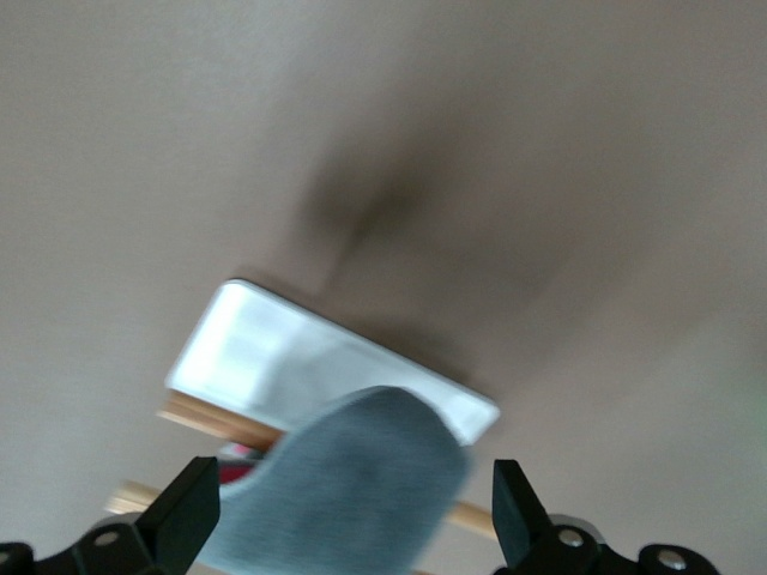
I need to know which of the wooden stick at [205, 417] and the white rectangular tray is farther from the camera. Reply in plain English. In terms of distance to the camera, between the wooden stick at [205, 417] and the white rectangular tray the larger belongs to the white rectangular tray.
